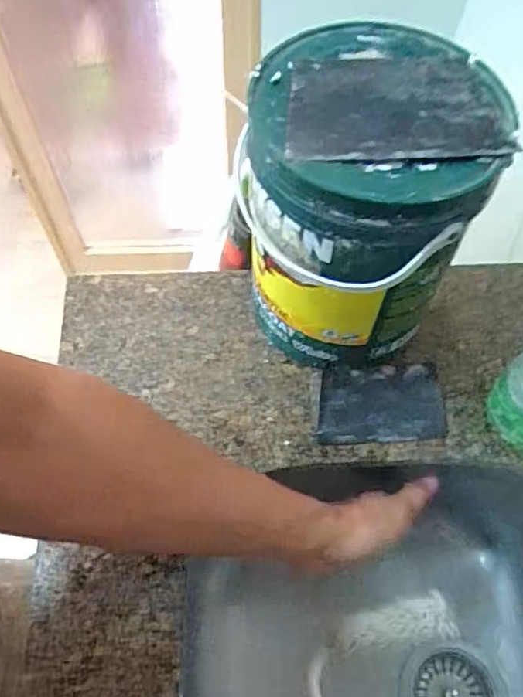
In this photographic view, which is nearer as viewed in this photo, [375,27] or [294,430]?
[375,27]

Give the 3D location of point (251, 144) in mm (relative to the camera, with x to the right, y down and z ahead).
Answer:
(-6, -132, 383)

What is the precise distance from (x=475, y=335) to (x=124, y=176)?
1.489 meters

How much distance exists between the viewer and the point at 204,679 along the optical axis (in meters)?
0.543

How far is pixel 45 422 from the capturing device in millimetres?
321

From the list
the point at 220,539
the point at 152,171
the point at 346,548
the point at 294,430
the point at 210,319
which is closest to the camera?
the point at 220,539

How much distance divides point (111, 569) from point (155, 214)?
155.2 centimetres

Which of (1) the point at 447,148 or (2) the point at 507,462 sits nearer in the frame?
(1) the point at 447,148

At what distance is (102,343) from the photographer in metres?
0.524

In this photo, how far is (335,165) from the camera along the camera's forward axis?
1.141 ft

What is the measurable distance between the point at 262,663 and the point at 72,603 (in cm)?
25.0

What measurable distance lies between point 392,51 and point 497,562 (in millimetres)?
499

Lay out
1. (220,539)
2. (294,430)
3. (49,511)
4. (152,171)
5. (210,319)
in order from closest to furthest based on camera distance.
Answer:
1. (49,511)
2. (220,539)
3. (294,430)
4. (210,319)
5. (152,171)

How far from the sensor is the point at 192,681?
537 millimetres

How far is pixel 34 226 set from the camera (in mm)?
1712

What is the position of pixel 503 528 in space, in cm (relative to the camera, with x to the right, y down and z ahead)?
(25.7, 19.2, 58.8)

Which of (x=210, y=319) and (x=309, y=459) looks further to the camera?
(x=210, y=319)

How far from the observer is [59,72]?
1407 millimetres

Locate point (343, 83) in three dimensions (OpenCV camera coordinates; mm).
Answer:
(54, -172, 384)

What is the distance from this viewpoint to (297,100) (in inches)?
14.77

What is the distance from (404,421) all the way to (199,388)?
0.180 m

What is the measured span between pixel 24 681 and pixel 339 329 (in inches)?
13.54

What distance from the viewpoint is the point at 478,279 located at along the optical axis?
22.26 inches
